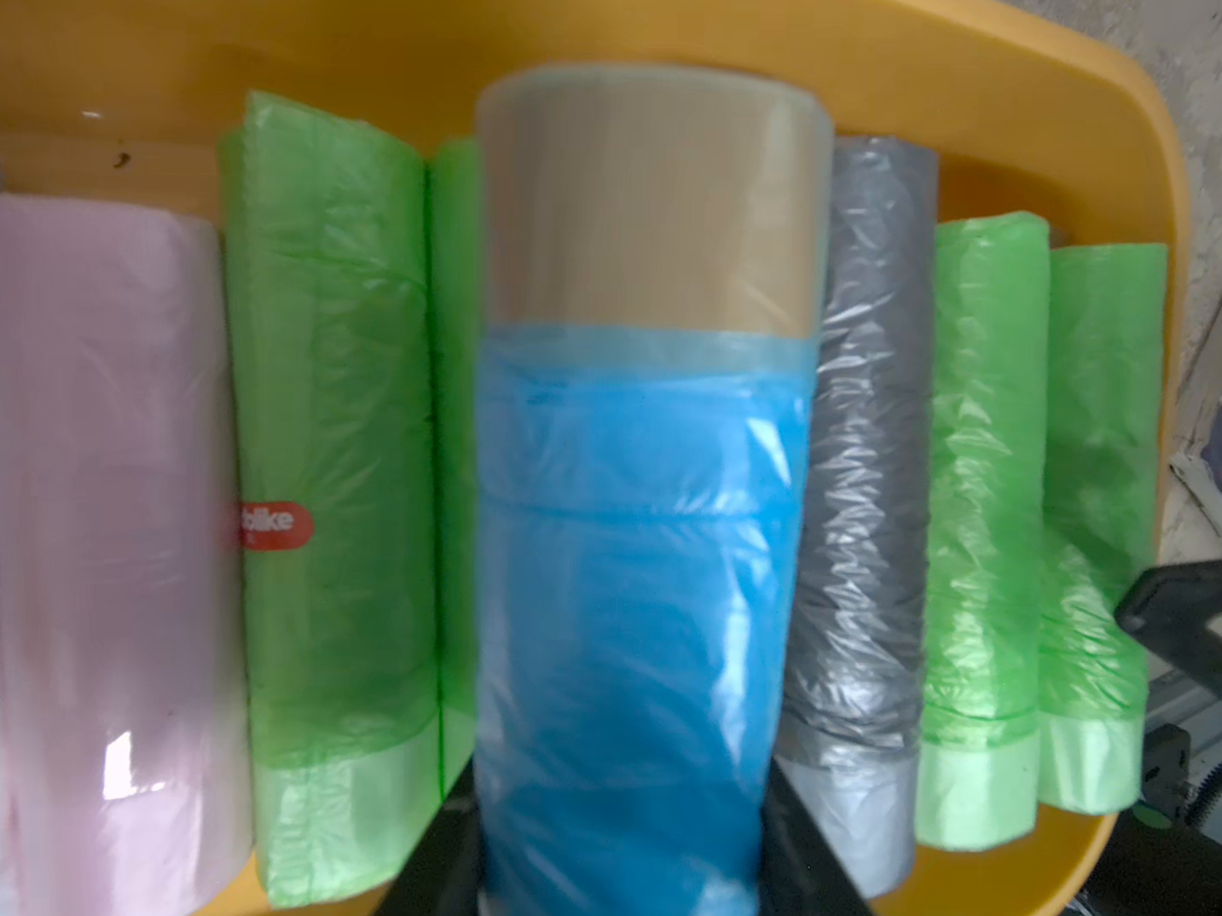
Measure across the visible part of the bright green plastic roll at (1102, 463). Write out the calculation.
Physical size ≈ 14.5 cm
Opposite edges: (1090, 814), (1110, 246)
Apparent size = √((1110 - 1090)² + (814 - 246)²) = 568 px
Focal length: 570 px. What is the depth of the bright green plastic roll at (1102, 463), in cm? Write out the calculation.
Depth = focal length × physical size / apparent size = 570 × 14.5 / 568 = 14.6 cm
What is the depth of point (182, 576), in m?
0.11
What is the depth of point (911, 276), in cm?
11.1
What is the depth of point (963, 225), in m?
0.13
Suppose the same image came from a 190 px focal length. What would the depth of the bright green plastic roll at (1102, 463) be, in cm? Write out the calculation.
Depth = focal length × physical size / apparent size = 190 × 14.5 / 568 = 4.9 cm
